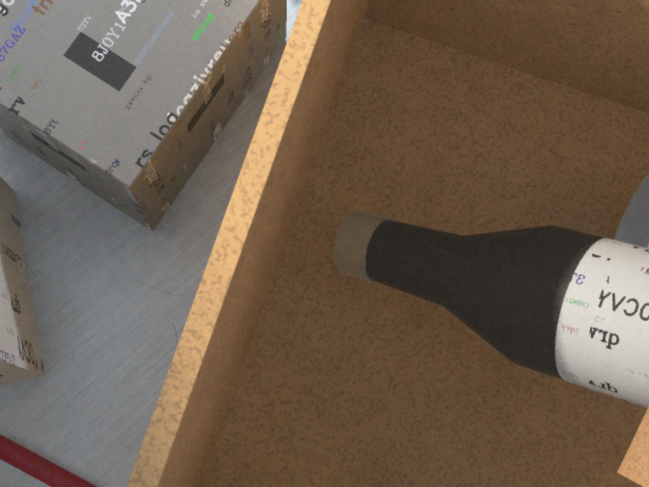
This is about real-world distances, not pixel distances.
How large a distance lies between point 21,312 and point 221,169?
0.389ft

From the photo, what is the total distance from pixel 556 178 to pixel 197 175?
17.4cm

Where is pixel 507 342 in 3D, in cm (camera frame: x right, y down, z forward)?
(7.3, 4.0, 48.8)

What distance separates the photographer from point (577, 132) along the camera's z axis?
0.596 meters

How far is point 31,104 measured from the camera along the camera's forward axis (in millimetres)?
497

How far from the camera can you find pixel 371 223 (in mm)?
539

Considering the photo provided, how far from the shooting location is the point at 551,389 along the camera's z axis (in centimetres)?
57.3

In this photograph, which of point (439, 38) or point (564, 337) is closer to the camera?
point (564, 337)

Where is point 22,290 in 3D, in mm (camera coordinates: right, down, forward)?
(-137, 21, 552)

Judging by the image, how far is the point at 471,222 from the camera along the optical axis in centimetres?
58.6

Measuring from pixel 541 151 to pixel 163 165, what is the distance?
0.189 metres

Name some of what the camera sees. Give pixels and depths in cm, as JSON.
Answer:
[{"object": "bottle", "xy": [541, 295], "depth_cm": 47.4}]

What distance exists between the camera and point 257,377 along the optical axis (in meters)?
0.569

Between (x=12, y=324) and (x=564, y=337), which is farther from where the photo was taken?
(x=12, y=324)

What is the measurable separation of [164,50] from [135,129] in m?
0.036

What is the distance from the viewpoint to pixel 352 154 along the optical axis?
0.590 m

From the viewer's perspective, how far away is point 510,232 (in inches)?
19.83

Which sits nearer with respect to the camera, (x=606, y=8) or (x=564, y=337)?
(x=564, y=337)
